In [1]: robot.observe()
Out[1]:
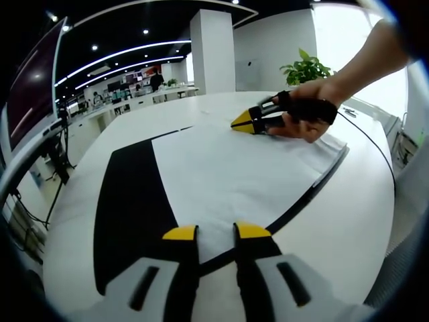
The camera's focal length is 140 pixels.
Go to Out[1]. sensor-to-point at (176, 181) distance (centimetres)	18
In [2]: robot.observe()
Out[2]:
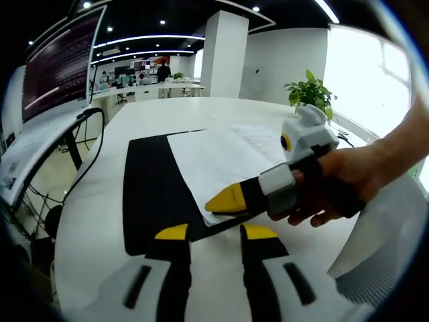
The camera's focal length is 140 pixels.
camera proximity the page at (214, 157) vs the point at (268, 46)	page at (214, 157)
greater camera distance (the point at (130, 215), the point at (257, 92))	point at (257, 92)
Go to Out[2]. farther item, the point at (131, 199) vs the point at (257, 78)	point at (257, 78)
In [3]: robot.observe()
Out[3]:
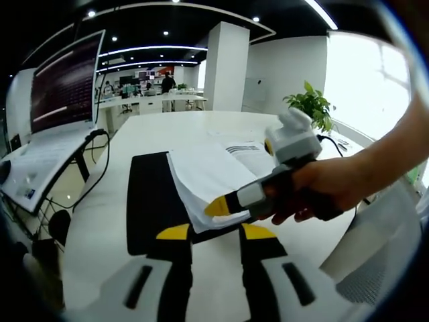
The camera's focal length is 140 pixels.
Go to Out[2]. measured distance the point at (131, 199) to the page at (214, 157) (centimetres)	19
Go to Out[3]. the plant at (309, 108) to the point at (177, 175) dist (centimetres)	93
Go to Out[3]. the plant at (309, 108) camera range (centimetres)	75
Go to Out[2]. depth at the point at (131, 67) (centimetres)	345
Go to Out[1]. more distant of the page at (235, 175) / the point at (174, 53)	point at (174, 53)
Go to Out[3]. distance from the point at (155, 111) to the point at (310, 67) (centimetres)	302
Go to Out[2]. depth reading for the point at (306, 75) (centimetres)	75
